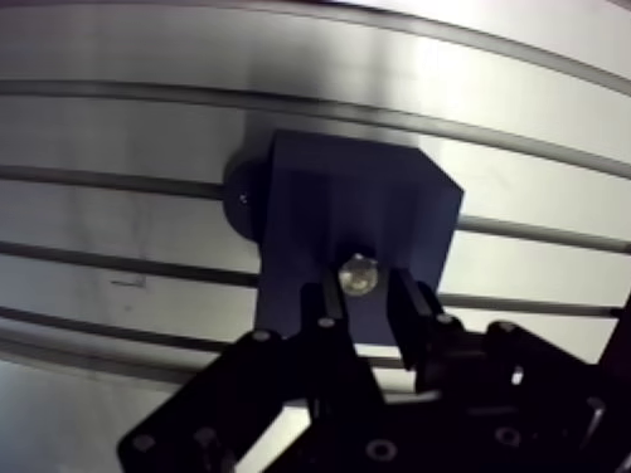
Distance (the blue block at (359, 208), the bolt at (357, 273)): 0.025 m
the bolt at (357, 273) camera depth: 0.184 m
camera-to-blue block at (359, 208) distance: 0.182 m
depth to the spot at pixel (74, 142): 0.232 m
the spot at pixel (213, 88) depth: 0.231 m
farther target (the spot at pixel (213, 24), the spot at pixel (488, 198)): the spot at pixel (488, 198)
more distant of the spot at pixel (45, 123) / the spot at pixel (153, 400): the spot at pixel (153, 400)
